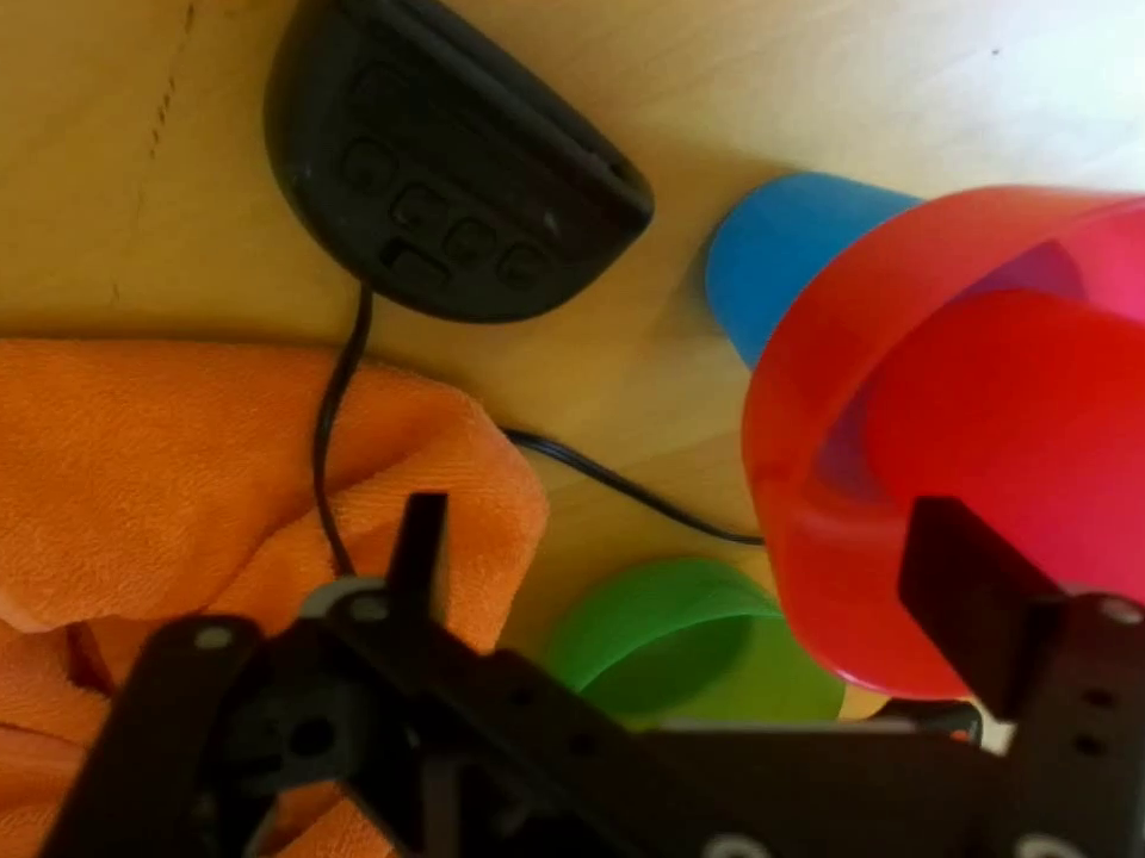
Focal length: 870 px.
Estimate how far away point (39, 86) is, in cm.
21.2
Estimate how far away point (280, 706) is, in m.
0.110
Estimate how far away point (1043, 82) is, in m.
0.271
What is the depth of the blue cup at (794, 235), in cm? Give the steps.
True span ≈ 5.4 cm
Edges: (713, 317), (851, 180)
Span in pixels = √((851 - 713)² + (317 - 180)²) = 194 px
Depth = focal length × true span / span in pixels = 870 × 5.4 / 194 = 24.2 cm
